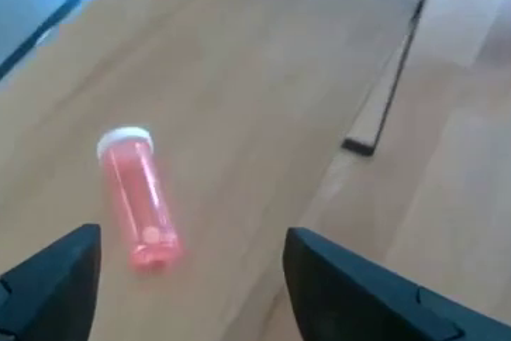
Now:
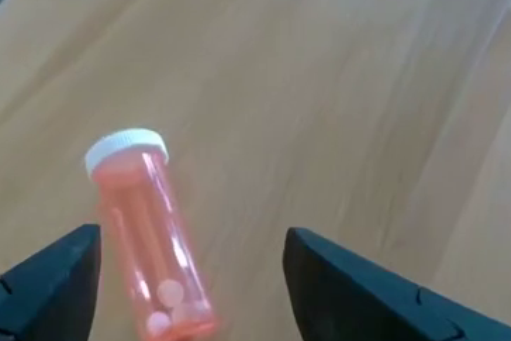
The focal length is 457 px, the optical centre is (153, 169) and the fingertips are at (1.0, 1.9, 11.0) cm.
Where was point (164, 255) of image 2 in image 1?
[148, 210]
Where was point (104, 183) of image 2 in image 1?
[108, 161]
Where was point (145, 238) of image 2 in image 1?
[136, 200]
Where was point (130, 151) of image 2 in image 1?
[126, 140]
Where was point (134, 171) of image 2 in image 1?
[129, 154]
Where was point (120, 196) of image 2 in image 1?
[119, 170]
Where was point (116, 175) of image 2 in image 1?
[116, 156]
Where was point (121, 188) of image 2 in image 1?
[120, 165]
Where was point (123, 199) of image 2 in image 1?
[121, 173]
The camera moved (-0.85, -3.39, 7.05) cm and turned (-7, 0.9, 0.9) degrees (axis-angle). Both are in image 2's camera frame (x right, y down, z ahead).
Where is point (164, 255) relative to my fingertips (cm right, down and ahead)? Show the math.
Match in image 1: (148, 210)
Lens distortion: small
Corrected for the turn = (148, 210) rotated by (7, -0.9, -0.9) degrees = (141, 154)
Shift in y = 154 − 255 = -101 px
Pixels from centre = 154 − 169 = -15 px
Depth = (focal length × move down − pixels from centre × move ahead) ÷ shift = (457 × (-3.39) − (-15) × 7.05) ÷ (-101) = (-1549.23 − (-105.75)) ÷ (-101) = -1443.48 ÷ (-101) = 14.3 cm
Right of the camera = (x − centre x) × depth ÷ focal length = (164 − 153) × 14.3 ÷ 457 = 0.3 cm
Down from the camera = (y − centre y) × depth ÷ focal length = (255 − 169) × 14.3 ÷ 457 = 2.7 cm
Offset = (right, down, depth) − fingertips = (0.3, 2.7, 14.3) − (1.0, 1.9, 11.0) = (-0.7, 0.8, 3.3) cm
If I closed now, would that point be between the fingertips? no
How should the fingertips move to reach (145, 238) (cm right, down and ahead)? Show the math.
Match in image 1: (136, 200)
Lens distortion: small
Corrected for the turn = (136, 200) rotated by (7, -0.9, -0.9) degrees = (129, 144)
Shift in y = 144 − 238 = -94 px
Pixels from centre = 144 − 169 = -25 px
Depth = (focal length × move down − pixels from centre × move ahead) ÷ shift = (457 × (-3.39) − (-25) × 7.05) ÷ (-94) = (-1549.23 − (-176.25)) ÷ (-94) = -1372.98 ÷ (-94) = 14.6 cm
Right of the camera = (x − centre x) × depth ÷ focal length = (145 − 153) × 14.6 ÷ 457 = -0.3 cm
Down from the camera = (y − centre y) × depth ÷ focal length = (238 − 169) × 14.6 ÷ 457 = 2.2 cm
Offset = (right, down, depth) − fingertips = (-0.3, 2.2, 14.6) − (1.0, 1.9, 11.0) = (-1.3, 0.3, 3.6) cm
If I closed now, would that point be between the fingertips? no
